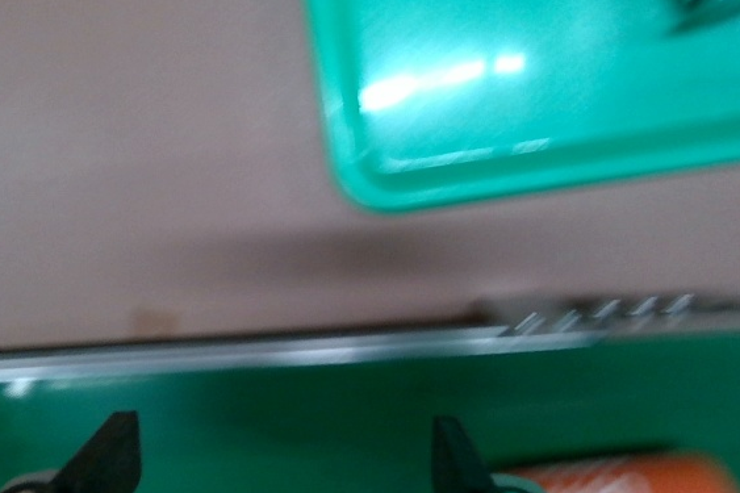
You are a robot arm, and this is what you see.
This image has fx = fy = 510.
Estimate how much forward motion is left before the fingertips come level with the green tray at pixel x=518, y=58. About 4.2in.
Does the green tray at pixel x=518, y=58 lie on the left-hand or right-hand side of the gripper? Right.
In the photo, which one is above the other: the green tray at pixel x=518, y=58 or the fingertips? The green tray at pixel x=518, y=58.
